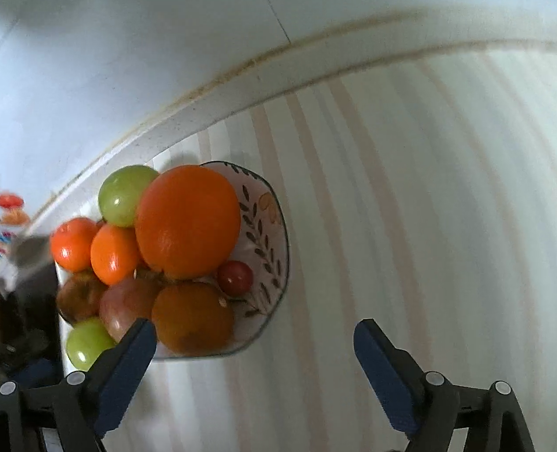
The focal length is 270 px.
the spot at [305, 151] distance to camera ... 22.5 cm
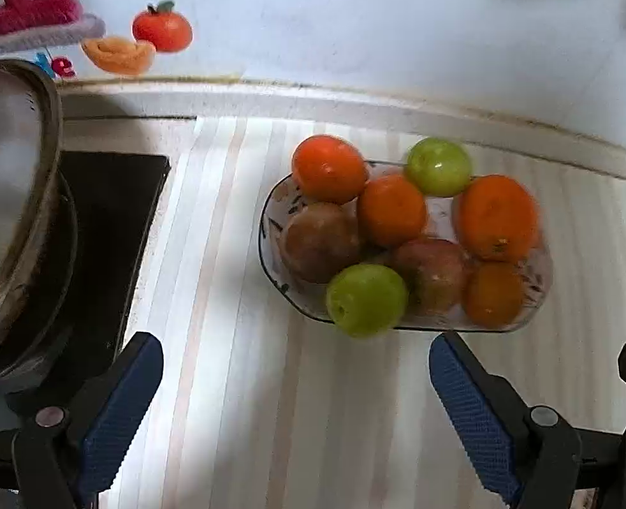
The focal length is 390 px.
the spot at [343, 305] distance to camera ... 26.5 cm
